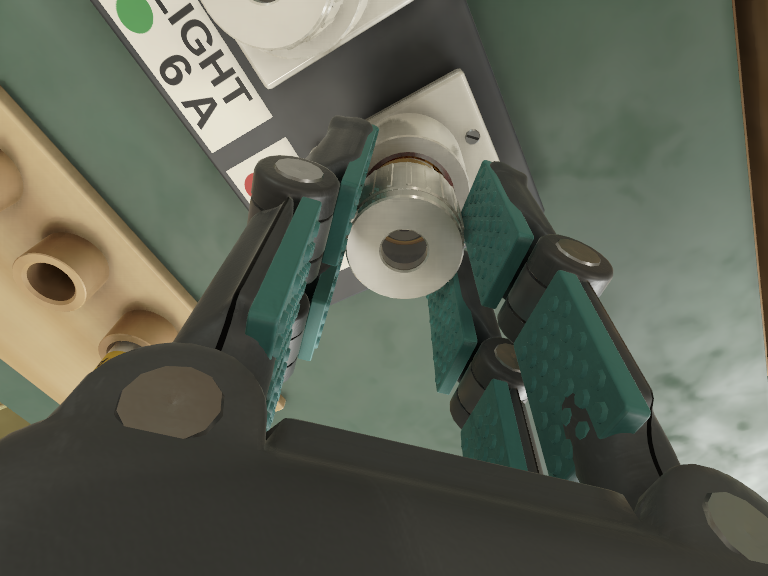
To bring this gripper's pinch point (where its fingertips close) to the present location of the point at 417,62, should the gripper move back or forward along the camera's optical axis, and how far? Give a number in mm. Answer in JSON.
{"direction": "forward", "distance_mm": 43}

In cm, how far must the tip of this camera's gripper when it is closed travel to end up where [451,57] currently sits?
8.7

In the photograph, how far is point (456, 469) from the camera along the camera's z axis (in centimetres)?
4.6

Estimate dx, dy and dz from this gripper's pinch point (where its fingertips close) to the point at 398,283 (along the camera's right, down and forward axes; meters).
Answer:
(-0.002, 0.010, 0.004)

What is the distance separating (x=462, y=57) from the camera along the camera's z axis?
17.0 centimetres

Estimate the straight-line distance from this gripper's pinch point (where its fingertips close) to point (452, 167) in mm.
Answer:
43

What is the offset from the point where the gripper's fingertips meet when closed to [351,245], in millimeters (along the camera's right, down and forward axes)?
(-15, 0, -2)

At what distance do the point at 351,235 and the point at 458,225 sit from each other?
0.095ft

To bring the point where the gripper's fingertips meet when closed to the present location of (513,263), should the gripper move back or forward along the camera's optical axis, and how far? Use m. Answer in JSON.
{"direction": "back", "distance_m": 0.031}

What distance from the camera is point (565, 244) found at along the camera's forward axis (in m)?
0.092

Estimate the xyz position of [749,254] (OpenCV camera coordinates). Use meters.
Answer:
(0.186, -0.017, 0.233)

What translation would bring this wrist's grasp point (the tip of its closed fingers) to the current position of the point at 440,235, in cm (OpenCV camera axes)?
(1.0, -0.3, -0.5)

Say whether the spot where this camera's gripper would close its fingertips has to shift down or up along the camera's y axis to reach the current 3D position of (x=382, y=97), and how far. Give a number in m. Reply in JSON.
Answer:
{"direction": "up", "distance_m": 0.063}

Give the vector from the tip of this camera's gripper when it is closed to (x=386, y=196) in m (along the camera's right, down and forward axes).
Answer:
(-0.005, -0.012, -0.009)

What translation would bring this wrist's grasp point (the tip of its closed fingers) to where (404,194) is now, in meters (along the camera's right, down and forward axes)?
(0.000, -0.013, -0.010)

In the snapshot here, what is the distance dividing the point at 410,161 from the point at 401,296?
47 mm

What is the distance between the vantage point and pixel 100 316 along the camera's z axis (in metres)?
0.265

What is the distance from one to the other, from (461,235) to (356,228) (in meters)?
0.028

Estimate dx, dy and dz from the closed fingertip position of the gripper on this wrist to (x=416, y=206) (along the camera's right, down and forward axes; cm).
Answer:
(0.3, -1.0, -0.9)

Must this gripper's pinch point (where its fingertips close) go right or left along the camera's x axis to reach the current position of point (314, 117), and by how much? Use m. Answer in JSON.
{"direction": "left", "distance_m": 0.034}
